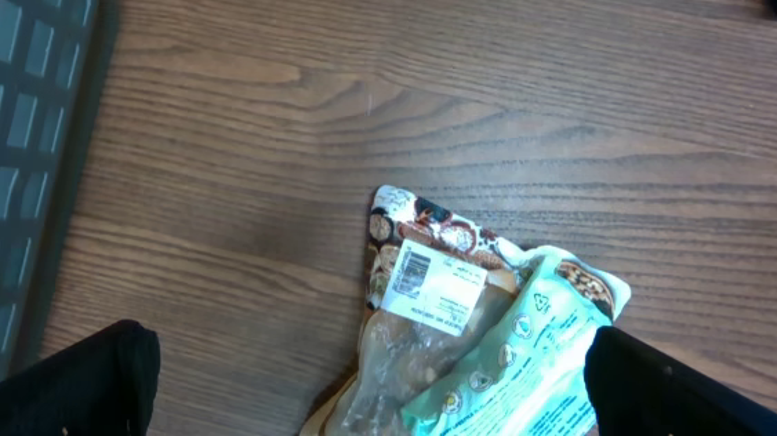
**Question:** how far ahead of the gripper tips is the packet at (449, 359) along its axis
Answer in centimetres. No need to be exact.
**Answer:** 10 centimetres

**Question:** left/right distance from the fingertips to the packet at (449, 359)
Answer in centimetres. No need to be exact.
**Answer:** right by 4 centimetres

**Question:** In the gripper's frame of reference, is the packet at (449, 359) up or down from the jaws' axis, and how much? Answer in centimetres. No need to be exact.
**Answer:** down by 11 centimetres

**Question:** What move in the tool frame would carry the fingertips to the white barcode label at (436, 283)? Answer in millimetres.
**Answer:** right by 38 millimetres; down by 79 millimetres; forward by 123 millimetres

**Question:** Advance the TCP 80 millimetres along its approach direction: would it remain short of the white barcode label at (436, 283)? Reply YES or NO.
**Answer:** YES

